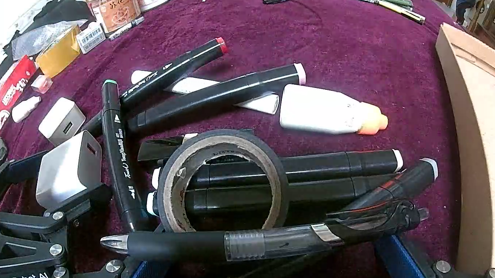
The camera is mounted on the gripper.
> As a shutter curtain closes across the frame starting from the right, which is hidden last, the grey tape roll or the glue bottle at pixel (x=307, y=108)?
the grey tape roll
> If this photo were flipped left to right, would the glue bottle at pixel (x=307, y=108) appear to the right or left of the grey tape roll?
left
